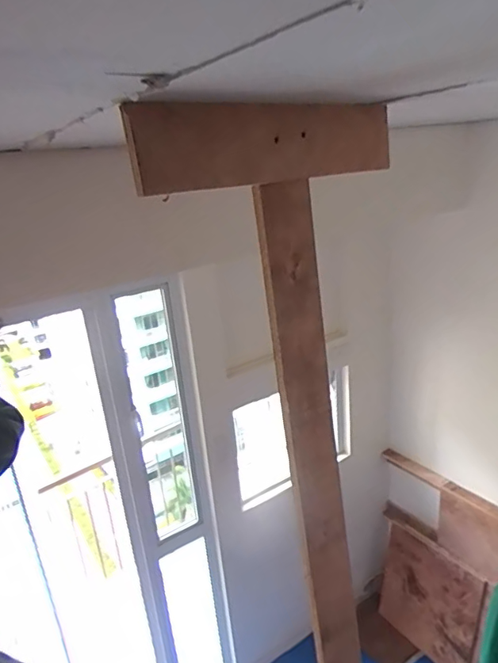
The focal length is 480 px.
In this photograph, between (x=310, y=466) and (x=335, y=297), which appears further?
(x=335, y=297)

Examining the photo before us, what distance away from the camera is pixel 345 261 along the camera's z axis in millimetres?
2069

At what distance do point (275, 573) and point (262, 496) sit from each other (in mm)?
423

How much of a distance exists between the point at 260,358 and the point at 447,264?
85.7 centimetres

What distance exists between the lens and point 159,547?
1.99 metres

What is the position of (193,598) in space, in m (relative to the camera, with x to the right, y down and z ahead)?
(-0.263, 1.274, 2.304)

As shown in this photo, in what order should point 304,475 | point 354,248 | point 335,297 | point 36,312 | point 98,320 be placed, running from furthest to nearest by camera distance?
point 335,297 > point 354,248 > point 98,320 > point 36,312 > point 304,475

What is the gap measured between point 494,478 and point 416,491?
502 millimetres

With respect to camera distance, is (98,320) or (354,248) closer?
(98,320)

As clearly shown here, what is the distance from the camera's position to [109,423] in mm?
1967

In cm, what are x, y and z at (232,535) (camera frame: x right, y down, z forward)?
(-7.7, 96.3, 228.2)

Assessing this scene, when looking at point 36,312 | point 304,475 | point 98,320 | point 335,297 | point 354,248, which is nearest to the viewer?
point 304,475

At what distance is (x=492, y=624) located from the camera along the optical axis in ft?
4.44

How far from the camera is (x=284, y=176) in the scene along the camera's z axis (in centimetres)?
68.6

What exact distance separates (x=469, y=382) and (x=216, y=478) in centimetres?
122.0

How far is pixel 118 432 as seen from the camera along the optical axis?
6.248 feet

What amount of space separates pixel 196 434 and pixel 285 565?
0.83 m

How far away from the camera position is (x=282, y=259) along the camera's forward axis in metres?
0.71

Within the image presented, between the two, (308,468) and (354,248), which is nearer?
(308,468)

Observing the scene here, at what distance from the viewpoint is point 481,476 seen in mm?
2208

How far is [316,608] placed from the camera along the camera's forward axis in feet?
2.81

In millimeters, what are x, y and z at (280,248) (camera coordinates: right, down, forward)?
(46, -122, 705)

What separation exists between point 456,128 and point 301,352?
121.6cm
